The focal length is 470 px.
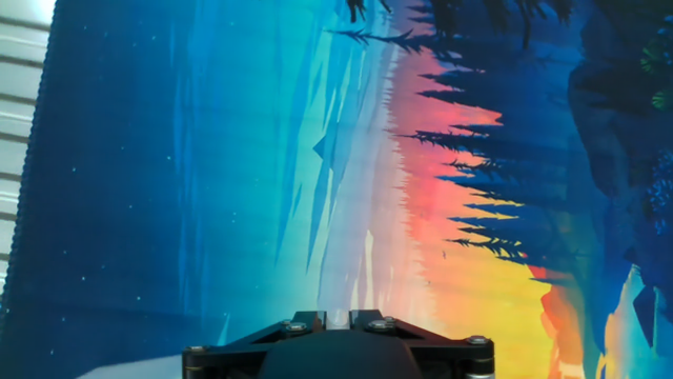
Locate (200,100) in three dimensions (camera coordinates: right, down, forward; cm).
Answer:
(-15.3, -10.4, 51.9)

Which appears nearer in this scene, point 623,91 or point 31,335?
point 31,335

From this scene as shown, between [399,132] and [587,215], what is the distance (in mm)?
239

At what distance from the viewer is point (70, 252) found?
49.1 centimetres

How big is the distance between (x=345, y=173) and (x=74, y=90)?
0.302 meters

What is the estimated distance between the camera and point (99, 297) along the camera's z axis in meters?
0.489

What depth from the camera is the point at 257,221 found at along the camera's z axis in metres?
0.512

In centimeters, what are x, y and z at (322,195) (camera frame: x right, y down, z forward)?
(-2.0, -0.1, 52.2)

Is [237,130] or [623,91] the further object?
[623,91]

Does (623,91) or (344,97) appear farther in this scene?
(623,91)

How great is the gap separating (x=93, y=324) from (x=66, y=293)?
42mm

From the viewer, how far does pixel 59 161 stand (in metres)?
0.499

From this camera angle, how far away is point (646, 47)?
1.908 feet

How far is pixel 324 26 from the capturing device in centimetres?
54.1

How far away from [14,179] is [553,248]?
588mm

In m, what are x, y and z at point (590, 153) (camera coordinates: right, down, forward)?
(0.293, -0.051, 0.559)

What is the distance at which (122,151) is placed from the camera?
1.659ft

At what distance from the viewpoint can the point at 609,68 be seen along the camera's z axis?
1.880ft

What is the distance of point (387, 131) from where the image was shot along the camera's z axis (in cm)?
53.6

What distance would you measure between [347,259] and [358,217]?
0.156 ft

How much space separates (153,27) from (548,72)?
454 mm
